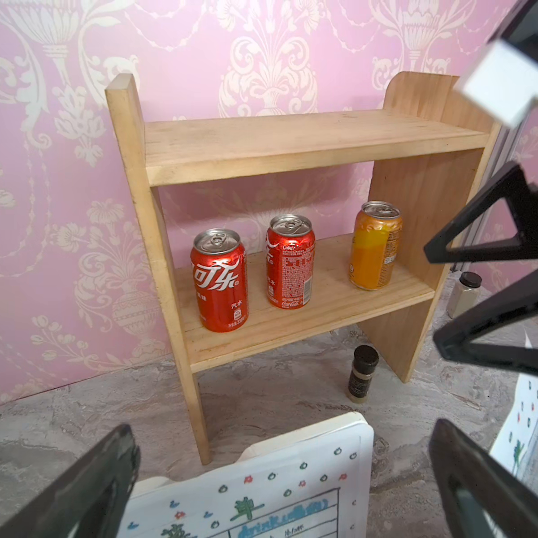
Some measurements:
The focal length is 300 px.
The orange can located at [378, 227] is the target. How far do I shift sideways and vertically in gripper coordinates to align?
12.6cm to the right / 5.2cm down
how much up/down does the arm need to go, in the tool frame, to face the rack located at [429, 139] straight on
5.4cm up
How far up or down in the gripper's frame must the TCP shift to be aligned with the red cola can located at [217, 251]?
4.9cm down
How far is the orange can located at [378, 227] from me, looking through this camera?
40.3cm
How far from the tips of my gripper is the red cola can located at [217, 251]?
25.5cm
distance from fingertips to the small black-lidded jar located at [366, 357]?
44.3cm
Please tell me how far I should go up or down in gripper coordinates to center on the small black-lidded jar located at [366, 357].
27.0cm down
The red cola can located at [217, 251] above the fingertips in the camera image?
yes
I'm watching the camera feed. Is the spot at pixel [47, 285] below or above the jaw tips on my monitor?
above
